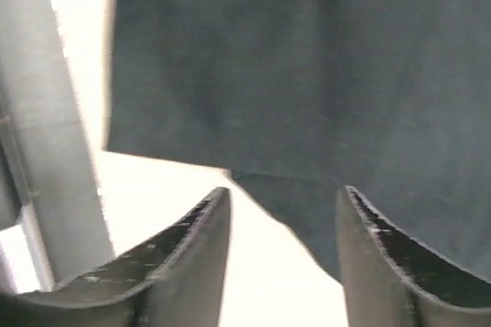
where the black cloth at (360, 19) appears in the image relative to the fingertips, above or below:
above
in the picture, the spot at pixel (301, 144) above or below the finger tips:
above
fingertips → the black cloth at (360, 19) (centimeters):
10.7
